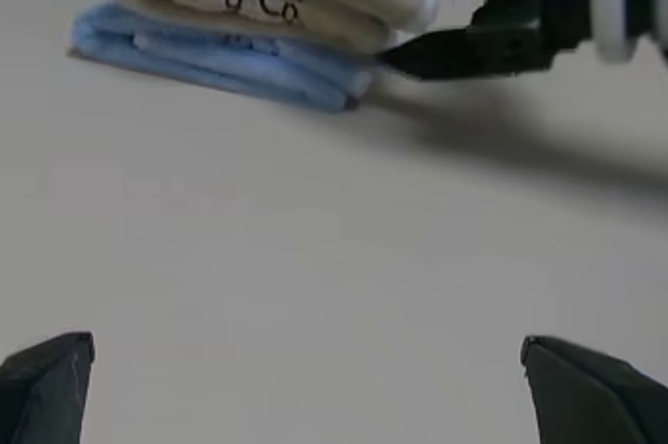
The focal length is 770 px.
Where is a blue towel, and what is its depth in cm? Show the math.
Pixel: (288, 70)
Opposite edges: (75, 27), (366, 87)
Apparent size = √((366 − 75)² + (87 − 27)²) = 297 px
Actual size ≈ 19.9 cm
Distance = focal length × actual size ÷ apparent size = 770 × 19.9 ÷ 297 = 51.6 cm
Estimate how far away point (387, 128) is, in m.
0.47
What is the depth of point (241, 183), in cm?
40.1
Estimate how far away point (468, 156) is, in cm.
44.9
